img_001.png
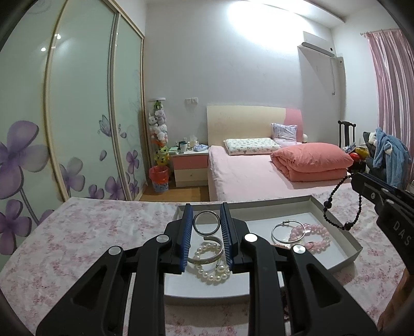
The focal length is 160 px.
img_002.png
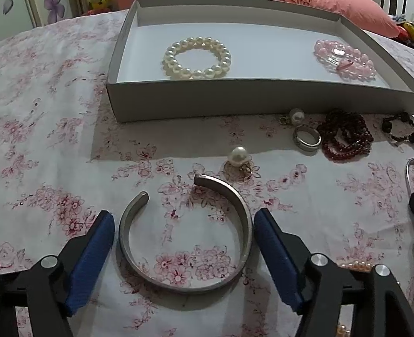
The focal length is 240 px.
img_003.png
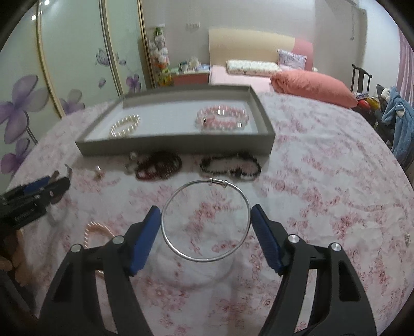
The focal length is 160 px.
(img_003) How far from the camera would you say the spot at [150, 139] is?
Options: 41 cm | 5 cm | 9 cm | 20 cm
20 cm
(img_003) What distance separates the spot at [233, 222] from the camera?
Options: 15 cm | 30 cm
15 cm
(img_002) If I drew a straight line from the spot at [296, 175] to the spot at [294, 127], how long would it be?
4 cm
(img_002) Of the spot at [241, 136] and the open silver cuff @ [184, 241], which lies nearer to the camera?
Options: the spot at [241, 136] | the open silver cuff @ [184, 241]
the open silver cuff @ [184, 241]
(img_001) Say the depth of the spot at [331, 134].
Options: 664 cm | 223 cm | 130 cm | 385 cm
223 cm
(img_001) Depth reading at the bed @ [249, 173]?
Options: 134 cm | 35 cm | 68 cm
134 cm
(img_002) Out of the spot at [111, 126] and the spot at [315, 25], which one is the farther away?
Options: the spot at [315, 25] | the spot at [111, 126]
the spot at [315, 25]
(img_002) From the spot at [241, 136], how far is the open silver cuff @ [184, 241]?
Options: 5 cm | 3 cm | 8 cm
8 cm
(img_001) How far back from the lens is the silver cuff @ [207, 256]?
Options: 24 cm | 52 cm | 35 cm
24 cm
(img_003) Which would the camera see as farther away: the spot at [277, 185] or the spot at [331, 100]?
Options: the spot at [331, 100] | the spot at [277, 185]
the spot at [331, 100]
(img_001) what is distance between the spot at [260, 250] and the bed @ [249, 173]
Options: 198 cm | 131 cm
131 cm
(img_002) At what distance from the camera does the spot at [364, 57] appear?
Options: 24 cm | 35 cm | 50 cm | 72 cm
24 cm
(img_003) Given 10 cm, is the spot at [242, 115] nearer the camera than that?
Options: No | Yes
No
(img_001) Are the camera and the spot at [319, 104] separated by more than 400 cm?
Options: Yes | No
No
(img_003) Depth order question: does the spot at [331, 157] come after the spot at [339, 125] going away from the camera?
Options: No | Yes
No
